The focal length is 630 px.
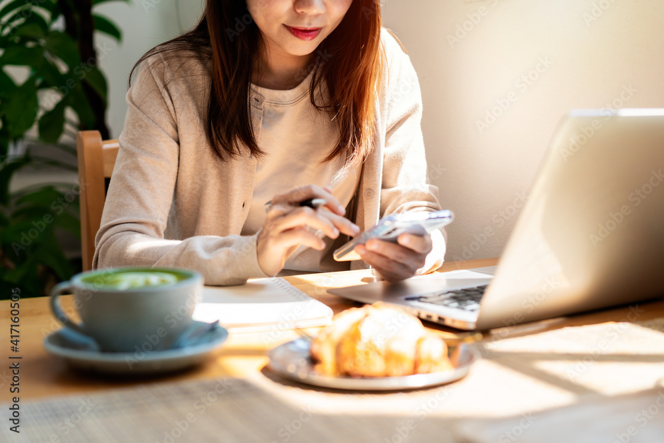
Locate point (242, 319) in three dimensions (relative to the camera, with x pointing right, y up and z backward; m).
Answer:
(-0.10, -0.11, -0.70)

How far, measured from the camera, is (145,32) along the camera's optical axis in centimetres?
298

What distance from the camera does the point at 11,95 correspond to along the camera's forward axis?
2.21m

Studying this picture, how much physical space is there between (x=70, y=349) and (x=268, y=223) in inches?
14.2

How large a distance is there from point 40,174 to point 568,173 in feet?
9.91

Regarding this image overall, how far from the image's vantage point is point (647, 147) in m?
0.63

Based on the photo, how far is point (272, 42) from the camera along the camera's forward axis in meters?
1.28

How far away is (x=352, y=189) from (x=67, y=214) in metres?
1.38

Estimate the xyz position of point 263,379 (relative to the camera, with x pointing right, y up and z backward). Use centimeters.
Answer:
(-6, -13, -53)

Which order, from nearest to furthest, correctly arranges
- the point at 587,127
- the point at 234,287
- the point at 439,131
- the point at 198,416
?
1. the point at 198,416
2. the point at 587,127
3. the point at 234,287
4. the point at 439,131

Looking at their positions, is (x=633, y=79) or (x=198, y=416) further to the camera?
(x=633, y=79)

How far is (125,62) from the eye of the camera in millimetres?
3014

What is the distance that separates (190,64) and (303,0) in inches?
11.0

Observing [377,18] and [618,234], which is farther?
[377,18]

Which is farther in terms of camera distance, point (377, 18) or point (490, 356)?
point (377, 18)

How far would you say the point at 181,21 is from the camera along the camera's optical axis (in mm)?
2832

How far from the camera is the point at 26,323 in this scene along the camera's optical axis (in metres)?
0.71

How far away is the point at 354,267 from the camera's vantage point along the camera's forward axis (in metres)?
1.39

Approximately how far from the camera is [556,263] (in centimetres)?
63

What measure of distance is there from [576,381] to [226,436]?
0.96 ft

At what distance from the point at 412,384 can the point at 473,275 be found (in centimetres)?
48

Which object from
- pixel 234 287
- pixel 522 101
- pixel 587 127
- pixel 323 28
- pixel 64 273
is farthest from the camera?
pixel 64 273

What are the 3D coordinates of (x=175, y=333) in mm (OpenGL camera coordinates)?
(-135, -96, -542)
